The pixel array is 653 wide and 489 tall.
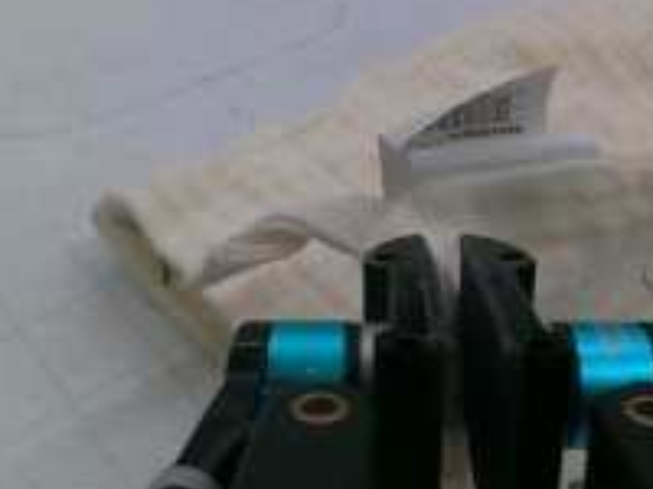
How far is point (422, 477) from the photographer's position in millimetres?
77

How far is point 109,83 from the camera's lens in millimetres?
224

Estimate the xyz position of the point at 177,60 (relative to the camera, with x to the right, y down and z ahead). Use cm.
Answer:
(-4.8, -6.0, 23.6)

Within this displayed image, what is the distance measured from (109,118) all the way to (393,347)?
15.9 cm

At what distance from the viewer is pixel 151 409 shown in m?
0.147

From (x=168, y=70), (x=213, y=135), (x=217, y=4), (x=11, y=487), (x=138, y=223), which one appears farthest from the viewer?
(x=217, y=4)

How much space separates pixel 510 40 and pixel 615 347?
0.194 m

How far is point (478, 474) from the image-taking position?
85mm

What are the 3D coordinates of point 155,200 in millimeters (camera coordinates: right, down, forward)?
(-40, -10, 170)

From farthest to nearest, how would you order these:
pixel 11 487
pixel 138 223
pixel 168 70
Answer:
pixel 168 70
pixel 138 223
pixel 11 487

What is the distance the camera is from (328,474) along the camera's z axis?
60 millimetres

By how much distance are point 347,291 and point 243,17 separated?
0.145 m

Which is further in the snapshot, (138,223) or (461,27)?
(461,27)

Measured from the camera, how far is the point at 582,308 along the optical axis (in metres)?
0.161

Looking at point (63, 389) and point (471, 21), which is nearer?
point (63, 389)

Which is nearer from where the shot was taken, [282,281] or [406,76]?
[282,281]

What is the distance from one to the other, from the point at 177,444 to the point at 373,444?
0.086m

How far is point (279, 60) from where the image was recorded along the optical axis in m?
0.242

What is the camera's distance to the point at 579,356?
0.257 ft

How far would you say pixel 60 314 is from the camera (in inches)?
6.36

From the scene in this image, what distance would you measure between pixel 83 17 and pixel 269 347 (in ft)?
0.663

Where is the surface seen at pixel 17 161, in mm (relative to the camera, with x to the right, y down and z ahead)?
(-82, -22, 195)

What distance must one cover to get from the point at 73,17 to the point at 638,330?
224 mm
